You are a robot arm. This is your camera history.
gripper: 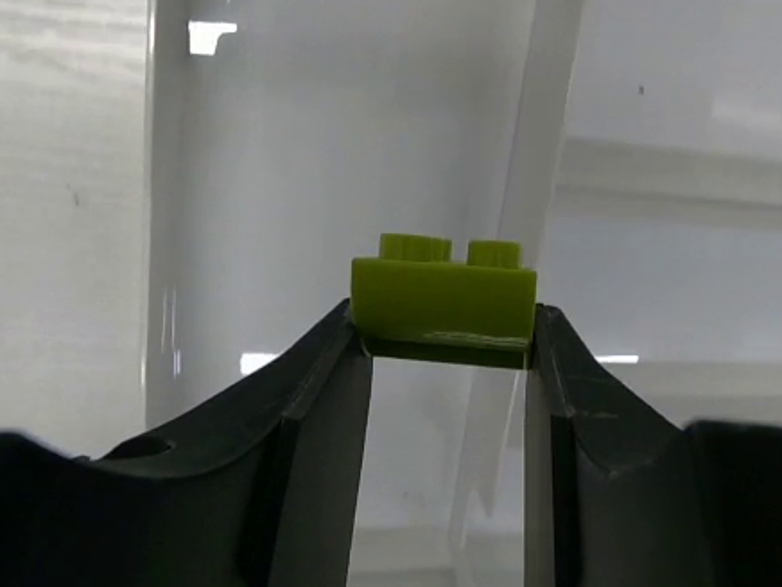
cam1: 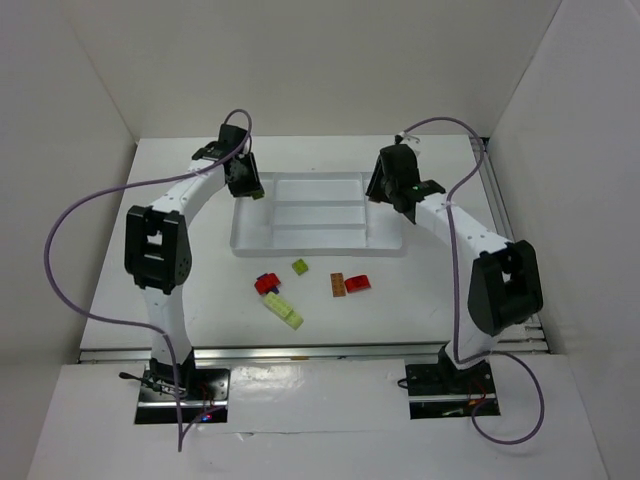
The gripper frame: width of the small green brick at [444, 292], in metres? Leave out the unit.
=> 0.022
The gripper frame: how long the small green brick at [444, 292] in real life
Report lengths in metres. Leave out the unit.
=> 0.032
